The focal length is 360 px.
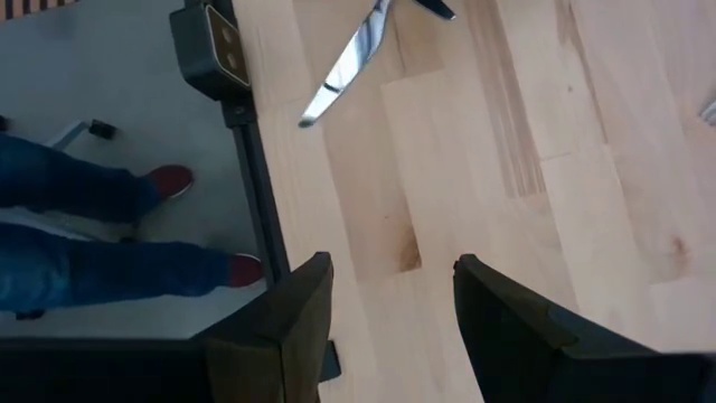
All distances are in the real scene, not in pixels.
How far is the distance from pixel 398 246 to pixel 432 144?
0.244 feet

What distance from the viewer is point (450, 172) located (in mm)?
249

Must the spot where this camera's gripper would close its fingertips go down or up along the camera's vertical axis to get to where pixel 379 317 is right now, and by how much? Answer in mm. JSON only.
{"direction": "down", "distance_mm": 60}

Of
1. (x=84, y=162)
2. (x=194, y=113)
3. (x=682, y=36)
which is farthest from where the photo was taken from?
(x=194, y=113)

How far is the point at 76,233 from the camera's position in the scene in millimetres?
1048

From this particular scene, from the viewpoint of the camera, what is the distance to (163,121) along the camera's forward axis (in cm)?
115.0

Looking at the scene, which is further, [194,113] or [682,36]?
[194,113]

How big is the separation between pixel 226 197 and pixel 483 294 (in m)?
1.123

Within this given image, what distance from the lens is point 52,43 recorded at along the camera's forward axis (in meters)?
1.209

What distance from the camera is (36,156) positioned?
0.815 metres

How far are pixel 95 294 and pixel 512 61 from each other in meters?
0.932

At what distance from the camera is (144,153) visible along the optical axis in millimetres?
1150

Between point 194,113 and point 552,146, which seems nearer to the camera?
point 552,146

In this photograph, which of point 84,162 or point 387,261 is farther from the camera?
point 84,162

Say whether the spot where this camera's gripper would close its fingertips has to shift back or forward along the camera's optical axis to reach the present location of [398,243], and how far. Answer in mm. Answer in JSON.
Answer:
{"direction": "forward", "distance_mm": 142}

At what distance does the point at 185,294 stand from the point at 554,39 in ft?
3.388

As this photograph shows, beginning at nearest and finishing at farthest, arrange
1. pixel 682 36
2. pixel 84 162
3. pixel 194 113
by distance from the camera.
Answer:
pixel 682 36
pixel 84 162
pixel 194 113

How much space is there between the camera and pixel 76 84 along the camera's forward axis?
1190 millimetres

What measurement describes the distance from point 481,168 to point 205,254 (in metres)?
0.937

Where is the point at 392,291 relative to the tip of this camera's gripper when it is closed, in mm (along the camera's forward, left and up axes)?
(141, -12, -42)

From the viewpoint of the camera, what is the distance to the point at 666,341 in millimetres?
230

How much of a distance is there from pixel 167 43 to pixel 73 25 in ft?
1.145

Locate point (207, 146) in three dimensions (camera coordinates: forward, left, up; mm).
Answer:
(1131, 478, 181)

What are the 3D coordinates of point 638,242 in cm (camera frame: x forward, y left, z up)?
(23.4, -18.2, -2.5)

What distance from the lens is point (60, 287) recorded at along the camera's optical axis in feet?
2.357

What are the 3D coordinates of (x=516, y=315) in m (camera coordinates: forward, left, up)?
(0.070, -0.031, -0.022)

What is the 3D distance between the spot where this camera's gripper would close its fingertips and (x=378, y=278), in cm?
14.6
